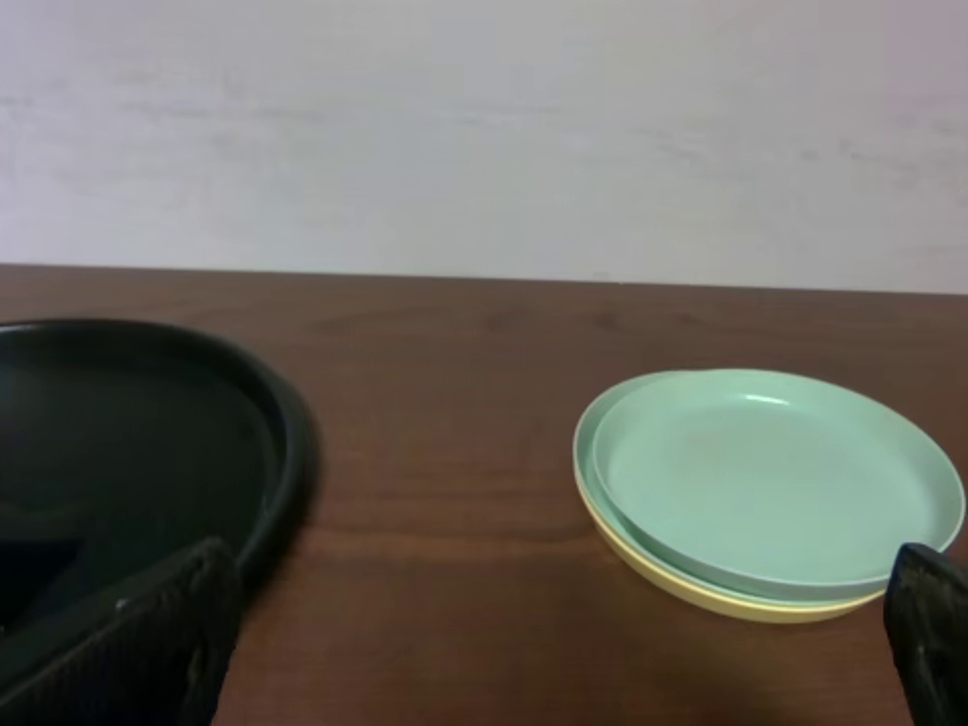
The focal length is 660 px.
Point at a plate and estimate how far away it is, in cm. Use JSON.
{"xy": [773, 480], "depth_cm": 38.0}
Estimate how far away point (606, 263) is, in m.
0.61
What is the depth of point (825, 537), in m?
0.34
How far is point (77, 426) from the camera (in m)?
0.39
